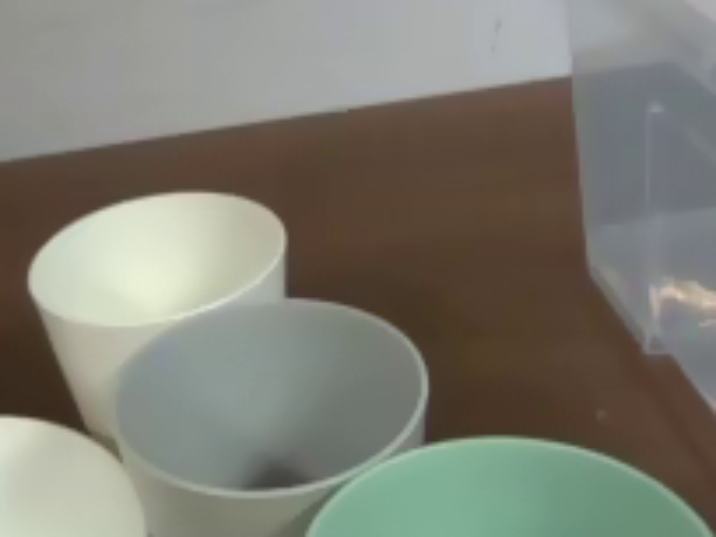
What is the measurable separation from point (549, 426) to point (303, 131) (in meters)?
0.266

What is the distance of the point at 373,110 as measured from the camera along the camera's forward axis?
0.618m

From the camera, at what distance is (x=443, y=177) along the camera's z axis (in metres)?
0.545

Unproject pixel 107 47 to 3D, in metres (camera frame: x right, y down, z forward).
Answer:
(-0.133, -0.117, 0.590)

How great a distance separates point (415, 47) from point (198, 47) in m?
0.113

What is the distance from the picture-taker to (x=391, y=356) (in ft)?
0.948

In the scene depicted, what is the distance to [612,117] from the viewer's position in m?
0.390

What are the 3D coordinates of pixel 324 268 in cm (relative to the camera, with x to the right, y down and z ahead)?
(-1.6, 0.0, 48.4)

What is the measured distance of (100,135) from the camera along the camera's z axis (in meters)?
0.613

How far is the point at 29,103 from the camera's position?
1.964 ft

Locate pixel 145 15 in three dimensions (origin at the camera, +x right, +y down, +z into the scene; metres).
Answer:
(-0.111, -0.131, 0.585)

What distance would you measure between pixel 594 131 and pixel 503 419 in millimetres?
103

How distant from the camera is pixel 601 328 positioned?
1.415ft

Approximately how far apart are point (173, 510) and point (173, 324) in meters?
0.058

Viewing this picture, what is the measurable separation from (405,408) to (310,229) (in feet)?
0.804

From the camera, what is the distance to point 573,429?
1.258 feet

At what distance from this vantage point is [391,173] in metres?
0.554

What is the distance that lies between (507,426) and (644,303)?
64 mm
